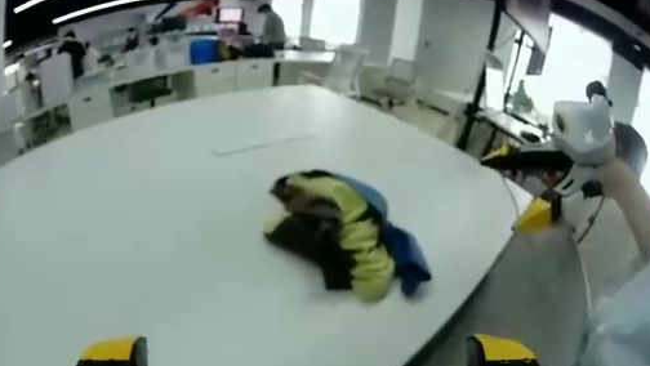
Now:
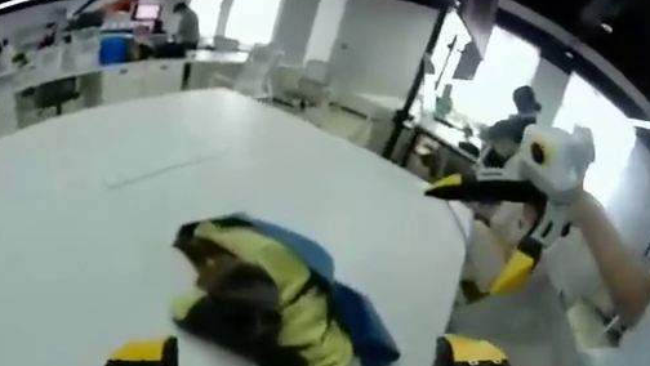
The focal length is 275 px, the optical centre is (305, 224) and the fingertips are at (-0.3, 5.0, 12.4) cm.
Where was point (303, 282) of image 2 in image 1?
[362, 211]
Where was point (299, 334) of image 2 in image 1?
[354, 243]
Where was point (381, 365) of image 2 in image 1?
[415, 282]
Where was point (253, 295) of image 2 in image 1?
[324, 212]
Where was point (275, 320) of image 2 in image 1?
[336, 224]
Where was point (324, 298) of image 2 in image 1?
[377, 227]
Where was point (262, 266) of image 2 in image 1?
[333, 197]
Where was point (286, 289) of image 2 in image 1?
[349, 214]
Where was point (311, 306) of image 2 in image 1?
[366, 228]
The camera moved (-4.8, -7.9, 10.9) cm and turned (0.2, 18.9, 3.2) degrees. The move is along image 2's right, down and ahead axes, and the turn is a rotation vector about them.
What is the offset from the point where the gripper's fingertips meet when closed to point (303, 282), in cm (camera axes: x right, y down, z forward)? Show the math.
In image 1: (362, 211)
Lens distortion: small
Without the rotation = (362, 211) rotated by (-0.2, -18.9, -3.2) degrees = (270, 212)
Parallax in y = 212 - 282 = -70 px
Pixels from centre = 212 - 224 = -12 px
Depth = (focal length * move down - pixels from centre * move ahead) / parallax = (275 * (-7.9) - (-12) * 10.9) / (-70) = (-2172.5 - (-130.8)) / (-70) = -2041.7 / (-70) = 29.2 cm
Right of the camera ≈ -0.1 cm
Down from the camera ≈ 6.3 cm
From the fingertips = (right, down, depth) - fingertips = (-0.1, 6.3, 29.2) - (-0.3, 5.0, 12.4) = (0.2, 1.3, 16.8) cm
Would closing now pinch that exact spot? no
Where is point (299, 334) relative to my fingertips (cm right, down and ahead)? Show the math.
In image 1: (354, 243)
Lens distortion: too large to triangulate
Depth ≈ 24.5 cm
Right of the camera ≈ -0.5 cm
Down from the camera ≈ 10.4 cm
From the fingertips = (right, down, depth) - fingertips = (-0.5, 10.4, 24.5) - (-0.3, 5.0, 12.4) = (-0.2, 5.4, 12.1) cm
Would closing now pinch that exact spot? no
